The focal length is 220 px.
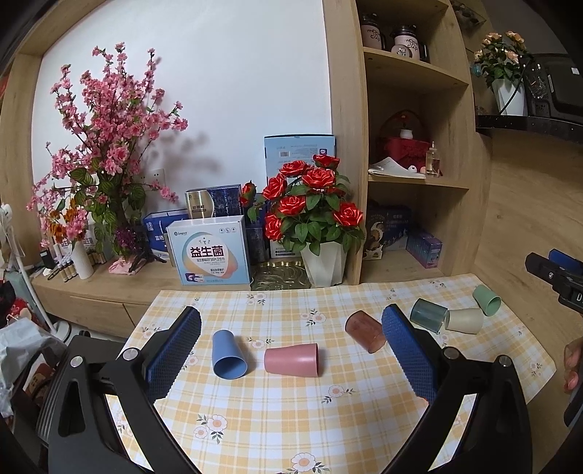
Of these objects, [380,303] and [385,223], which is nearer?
[380,303]

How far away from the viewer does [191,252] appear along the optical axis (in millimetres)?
729

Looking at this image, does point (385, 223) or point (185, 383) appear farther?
point (385, 223)

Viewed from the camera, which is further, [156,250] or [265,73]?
[156,250]

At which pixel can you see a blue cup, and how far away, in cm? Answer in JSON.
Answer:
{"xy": [229, 354], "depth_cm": 38.8}

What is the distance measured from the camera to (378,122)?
2.607ft

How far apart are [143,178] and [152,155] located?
12.2 cm

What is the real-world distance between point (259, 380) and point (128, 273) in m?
0.84

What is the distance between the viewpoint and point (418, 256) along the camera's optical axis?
86.6 cm

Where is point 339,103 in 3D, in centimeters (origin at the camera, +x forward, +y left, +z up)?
(66.3, -17.3, 48.4)

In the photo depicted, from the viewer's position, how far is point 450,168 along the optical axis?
2.166 feet

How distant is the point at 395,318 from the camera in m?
0.10

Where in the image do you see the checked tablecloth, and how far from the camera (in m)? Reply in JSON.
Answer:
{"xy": [284, 412], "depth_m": 0.329}

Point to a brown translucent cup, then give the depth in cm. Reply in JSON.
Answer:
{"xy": [365, 331], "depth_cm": 45.0}

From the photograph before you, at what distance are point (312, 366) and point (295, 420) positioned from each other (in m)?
0.11

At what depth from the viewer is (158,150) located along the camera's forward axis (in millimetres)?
848

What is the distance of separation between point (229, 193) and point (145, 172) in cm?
52.2

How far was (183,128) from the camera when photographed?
65.5 centimetres

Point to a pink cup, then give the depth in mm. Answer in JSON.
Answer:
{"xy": [292, 361], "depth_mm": 388}

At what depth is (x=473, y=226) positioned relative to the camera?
62.6 cm

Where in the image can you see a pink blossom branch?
[105, 153]

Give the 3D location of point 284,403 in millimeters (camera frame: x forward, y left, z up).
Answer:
(347, 12, -307)
